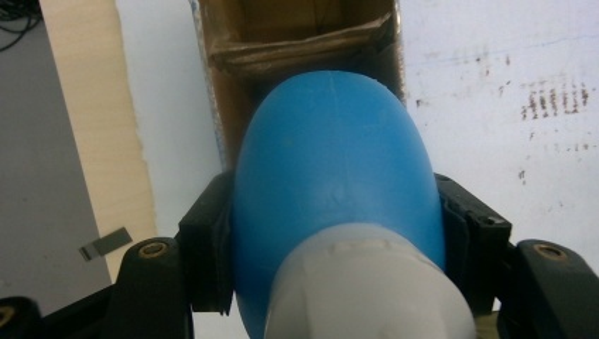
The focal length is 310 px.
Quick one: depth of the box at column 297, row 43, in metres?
0.162 m
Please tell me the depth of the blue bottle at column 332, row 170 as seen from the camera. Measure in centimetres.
7.3 cm
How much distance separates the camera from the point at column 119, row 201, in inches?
13.8 in
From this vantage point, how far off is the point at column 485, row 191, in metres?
0.342 m
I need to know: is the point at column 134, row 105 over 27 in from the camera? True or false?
false
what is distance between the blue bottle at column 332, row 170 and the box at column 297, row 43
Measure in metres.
0.112 m
